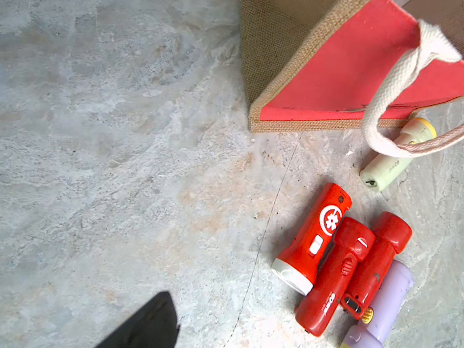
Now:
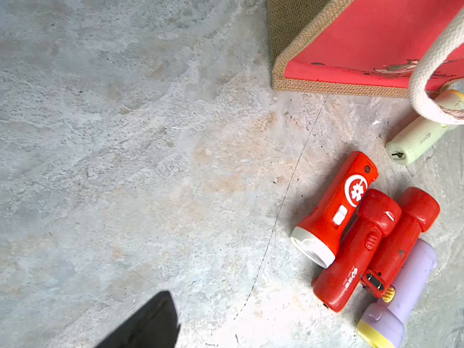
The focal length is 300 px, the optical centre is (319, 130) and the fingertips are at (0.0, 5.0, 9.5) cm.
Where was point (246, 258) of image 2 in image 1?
[231, 291]
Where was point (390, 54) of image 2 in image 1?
[346, 101]
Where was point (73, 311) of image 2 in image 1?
out of view
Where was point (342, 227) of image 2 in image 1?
[319, 256]
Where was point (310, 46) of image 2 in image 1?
[277, 96]
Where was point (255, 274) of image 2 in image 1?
[240, 305]
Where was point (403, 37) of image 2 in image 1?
[352, 89]
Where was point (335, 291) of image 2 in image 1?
[315, 316]
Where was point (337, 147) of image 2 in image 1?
[313, 179]
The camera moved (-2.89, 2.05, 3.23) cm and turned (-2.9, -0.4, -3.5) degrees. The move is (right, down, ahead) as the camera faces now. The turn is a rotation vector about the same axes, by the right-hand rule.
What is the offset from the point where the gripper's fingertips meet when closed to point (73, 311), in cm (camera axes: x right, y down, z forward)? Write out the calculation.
Same point in image 1: out of view, so can't triangulate
Depth by eye ≈ 23.6 cm
Right of the camera ≈ -19.4 cm
Down from the camera ≈ 13.4 cm
From the fingertips = (right, down, depth) − fingertips = (-19.4, 13.4, 23.6) − (0.0, 5.0, 9.5) = (-19.4, 8.4, 14.1) cm
Would the fingertips close on that exact spot? no
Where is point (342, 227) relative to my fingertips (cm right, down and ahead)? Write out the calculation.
Same point in image 1: (319, 256)
Lens distortion: small
Corrected for the turn = (319, 256) rotated by (2.9, 0.4, 3.5) degrees = (314, 238)
Shift in x = 314 − 342 = -28 px
Pixels from centre = 314 − 319 = -5 px
Depth = (focal length × move right − pixels from centre × move ahead) / shift = (300 × (-2.89) − (-5) × 3.23) / (-28) = (-867 − (-16.15)) / (-28) = -850.85 / (-28) = 30.4 cm
Right of the camera ≈ 2.3 cm
Down from the camera ≈ 9.2 cm
From the fingertips = (right, down, depth) − fingertips = (2.3, 9.2, 30.4) − (0.0, 5.0, 9.5) = (2.3, 4.2, 20.9) cm
Would the fingertips close on that exact spot? no
